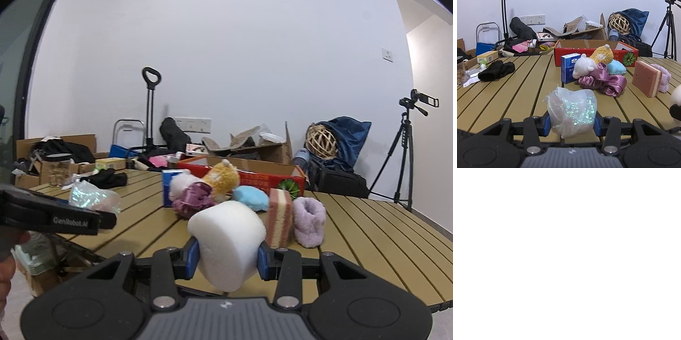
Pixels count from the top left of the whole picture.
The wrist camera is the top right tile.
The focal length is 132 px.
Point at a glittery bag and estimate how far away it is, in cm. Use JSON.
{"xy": [572, 110], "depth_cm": 12.2}
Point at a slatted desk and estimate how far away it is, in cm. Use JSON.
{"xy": [506, 94], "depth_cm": 30.2}
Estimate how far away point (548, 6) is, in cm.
106.4
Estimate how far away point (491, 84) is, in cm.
35.2
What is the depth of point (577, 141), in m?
0.183
